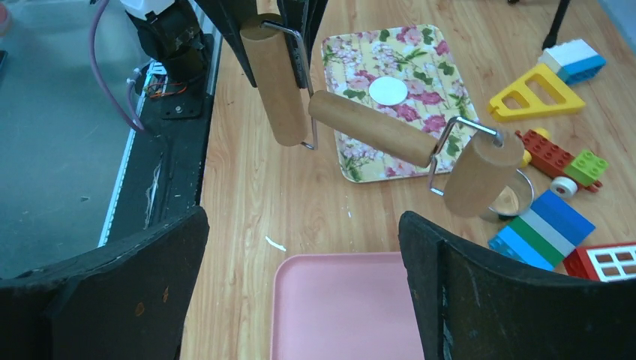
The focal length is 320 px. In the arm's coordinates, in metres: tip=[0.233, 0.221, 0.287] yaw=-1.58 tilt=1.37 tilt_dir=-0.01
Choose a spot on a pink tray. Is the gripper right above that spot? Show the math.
Pink tray: pixel (343, 314)
Going straight down, the gripper lands at: (317, 299)
Gap right in the image ≈ 0.031 m
Gap up in the image ≈ -0.017 m
Image right, in the arm's axes = (cos(yaw), sin(yaw)) = (cos(-1.58), sin(-1.58)) = (-0.009, -1.000)
Image up, in the arm's axes = (-sin(yaw), cos(yaw)) = (1.000, -0.009)
Move = gap right × image right + gap up × image up = 0.031 × (-0.009, -1.000) + (-0.017) × (1.000, -0.009) = (-0.017, -0.031) m
New position = tip + move = (0.233, 0.221) + (-0.017, -0.031) = (0.216, 0.190) m
Distance to move = √((-0.017)² + (-0.031)²) = 0.035 m
Lined up (within 0.02 m)? 0.035 ≥ 0.02, so no
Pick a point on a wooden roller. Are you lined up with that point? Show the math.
Wooden roller: pixel (487, 165)
Going straight down, the gripper lands at: (317, 299)
Gap right in the image ≈ 0.095 m
Gap up in the image ≈ 0.029 m
Image right, in the arm's axes = (cos(yaw), sin(yaw)) = (cos(-1.58), sin(-1.58)) = (-0.009, -1.000)
Image up, in the arm's axes = (-sin(yaw), cos(yaw)) = (1.000, -0.009)
Move = gap right × image right + gap up × image up = 0.095 × (-0.009, -1.000) + 0.029 × (1.000, -0.009) = (0.028, -0.095) m
New position = tip + move = (0.233, 0.221) + (0.028, -0.095) = (0.261, 0.126) m
Distance to move = √(0.028² + (-0.095)²) = 0.099 m
Lined up (within 0.02 m)? 0.099 ≥ 0.02, so no
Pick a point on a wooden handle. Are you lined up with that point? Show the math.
Wooden handle: pixel (263, 39)
Going straight down, the gripper lands at: (317, 299)
Gap right in the image ≈ -0.025 m
Gap up in the image ≈ 0.114 m
Image right, in the arm's axes = (cos(yaw), sin(yaw)) = (cos(-1.58), sin(-1.58)) = (-0.009, -1.000)
Image up, in the arm's axes = (-sin(yaw), cos(yaw)) = (1.000, -0.009)
Move = gap right × image right + gap up × image up = -0.025 × (-0.009, -1.000) + 0.114 × (1.000, -0.009) = (0.114, 0.024) m
New position = tip + move = (0.233, 0.221) + (0.114, 0.024) = (0.347, 0.245) m
Distance to move = √(0.114² + 0.024²) = 0.116 m
Lined up (within 0.02 m)? 0.116 ≥ 0.02, so no
